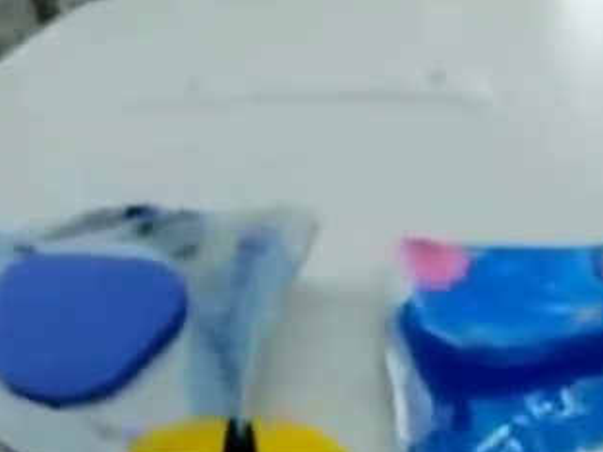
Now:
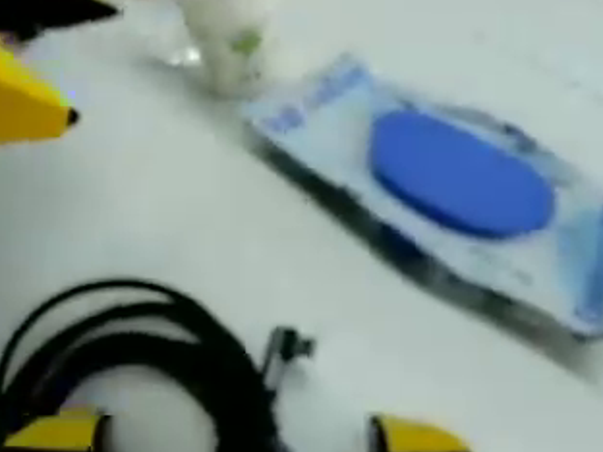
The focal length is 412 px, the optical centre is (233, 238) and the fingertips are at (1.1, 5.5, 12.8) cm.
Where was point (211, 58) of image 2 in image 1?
out of view
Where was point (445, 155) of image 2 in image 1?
[51, 303]
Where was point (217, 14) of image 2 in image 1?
out of view
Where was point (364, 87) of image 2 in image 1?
out of view
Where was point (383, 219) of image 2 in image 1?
out of view
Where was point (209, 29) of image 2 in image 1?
out of view
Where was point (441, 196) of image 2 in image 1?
[46, 368]
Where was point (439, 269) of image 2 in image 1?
out of view
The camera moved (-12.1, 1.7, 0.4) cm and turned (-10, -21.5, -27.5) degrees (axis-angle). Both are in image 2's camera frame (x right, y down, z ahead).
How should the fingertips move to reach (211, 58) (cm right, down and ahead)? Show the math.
In image 1: out of view, so can't triangulate
Depth by eye ≈ 24.7 cm
Right of the camera ≈ -1.4 cm
Down from the camera ≈ -11.5 cm
From the fingertips = (right, down, depth) - fingertips = (-1.4, -11.5, 24.7) - (1.1, 5.5, 12.8) = (-2.5, -17.0, 11.9) cm
Between the fingers? no
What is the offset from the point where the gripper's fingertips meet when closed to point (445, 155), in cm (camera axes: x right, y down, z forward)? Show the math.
In image 1: (51, 303)
Lens distortion: too large to triangulate
Depth by eye ≈ 18.6 cm
Right of the camera ≈ 10.7 cm
Down from the camera ≈ -4.2 cm
From the fingertips = (right, down, depth) - fingertips = (10.7, -4.2, 18.6) - (1.1, 5.5, 12.8) = (9.6, -9.7, 5.8) cm
Between the fingers? no
